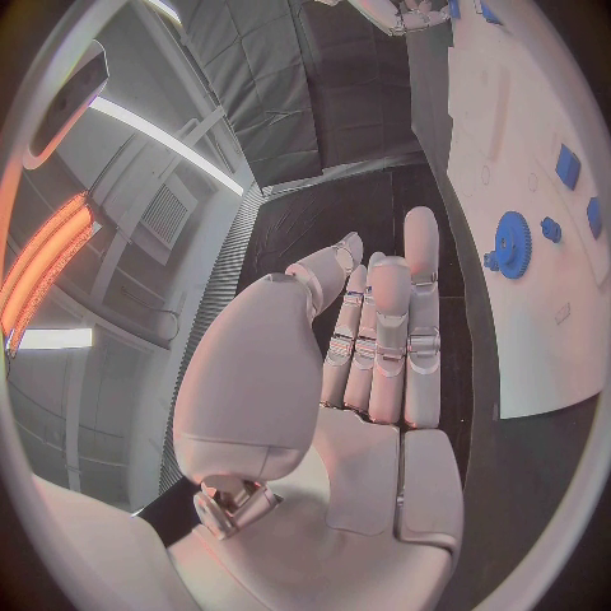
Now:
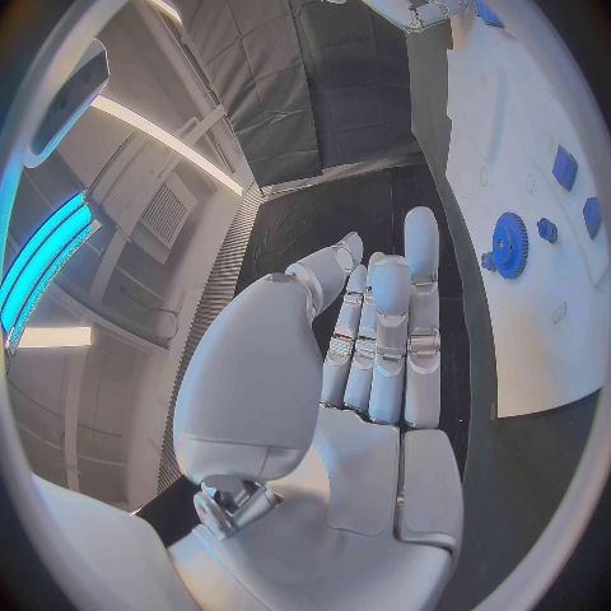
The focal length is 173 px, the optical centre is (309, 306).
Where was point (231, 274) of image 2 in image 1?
[232, 274]
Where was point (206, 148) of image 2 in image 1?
[207, 148]
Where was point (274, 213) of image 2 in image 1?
[274, 213]
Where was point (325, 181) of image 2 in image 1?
[325, 181]
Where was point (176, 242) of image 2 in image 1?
[176, 243]
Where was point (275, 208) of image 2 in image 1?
[276, 208]
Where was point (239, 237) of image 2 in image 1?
[241, 237]
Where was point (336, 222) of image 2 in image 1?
[337, 222]
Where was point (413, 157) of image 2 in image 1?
[413, 156]
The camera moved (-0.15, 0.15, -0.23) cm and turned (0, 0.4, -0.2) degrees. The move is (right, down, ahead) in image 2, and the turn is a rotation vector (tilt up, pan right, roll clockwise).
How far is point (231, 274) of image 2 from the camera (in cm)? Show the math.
Match in image 1: (232, 274)
Lens distortion: small
Corrected for the turn = (232, 274) rotated by (0, -0.4, 0.2) degrees = (231, 274)
Shift in x = 231 − 231 = 0 px, too small to triangulate
Depth by eye ≈ 123.0 cm
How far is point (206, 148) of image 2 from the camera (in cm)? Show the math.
Match in image 1: (207, 148)
Lens distortion: too large to triangulate
Depth by eye ≈ 190.0 cm
